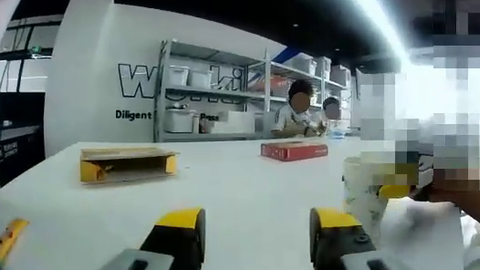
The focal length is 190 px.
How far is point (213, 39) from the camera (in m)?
2.909
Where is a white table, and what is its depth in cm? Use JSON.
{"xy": [242, 192], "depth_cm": 34.8}
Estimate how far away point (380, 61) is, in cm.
433.0
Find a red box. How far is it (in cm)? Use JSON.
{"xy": [294, 150], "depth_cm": 67.0}
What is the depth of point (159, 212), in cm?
22.6
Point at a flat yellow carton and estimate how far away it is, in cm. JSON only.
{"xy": [128, 163], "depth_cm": 39.1}
